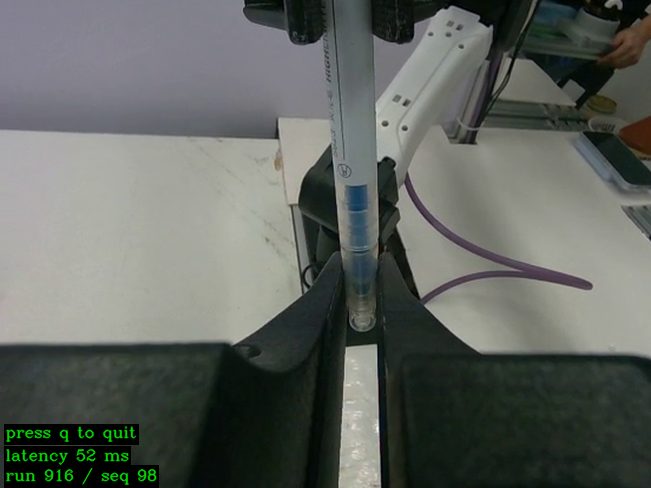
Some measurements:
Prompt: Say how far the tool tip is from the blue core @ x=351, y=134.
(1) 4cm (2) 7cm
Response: (2)

